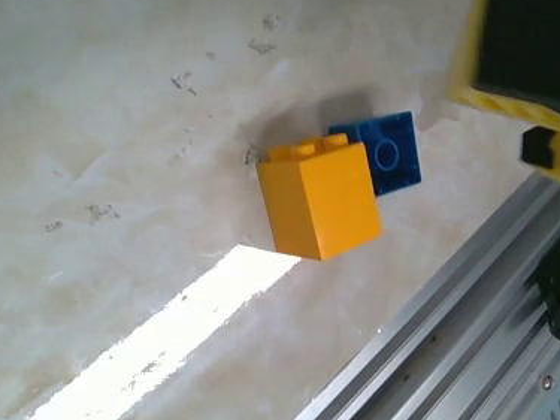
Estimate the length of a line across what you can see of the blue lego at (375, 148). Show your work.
Real size: about 3.1 cm
Edges: (370, 120), (384, 193)
Size in the image = sqrt((384 - 370)^2 + (193 - 120)^2) = 74 px
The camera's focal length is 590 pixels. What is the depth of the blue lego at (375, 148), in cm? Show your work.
Distance = focal length * real size / size in the image = 590 * 3.1 / 74 = 24.7 cm
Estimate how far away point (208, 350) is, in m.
0.231
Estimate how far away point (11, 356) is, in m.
0.188
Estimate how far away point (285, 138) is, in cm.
24.3
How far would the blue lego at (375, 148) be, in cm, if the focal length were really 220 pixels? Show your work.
Distance = focal length * real size / size in the image = 220 * 3.1 / 74 = 9.2 cm
